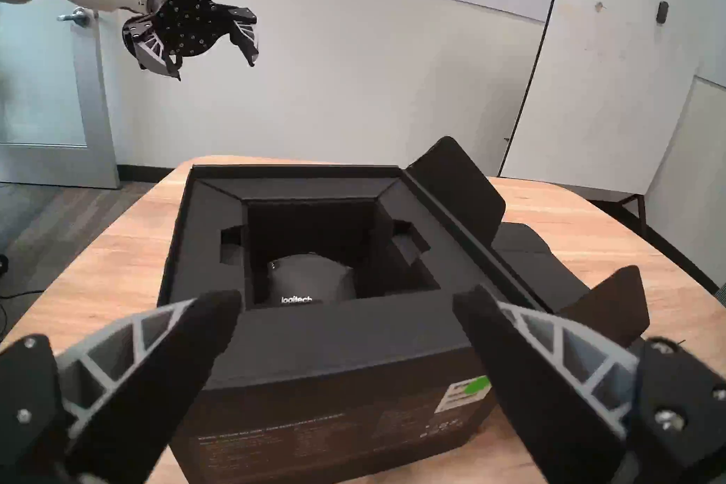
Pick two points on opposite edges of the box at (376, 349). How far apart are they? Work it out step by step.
Actual span ≈ 26.2 cm
Edges: (356, 166), (390, 467)
Span in pixels = √((390 − 356)² + (467 − 166)²) = 303 px
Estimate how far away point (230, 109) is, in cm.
189.0
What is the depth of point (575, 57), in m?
1.624
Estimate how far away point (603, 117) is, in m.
1.790
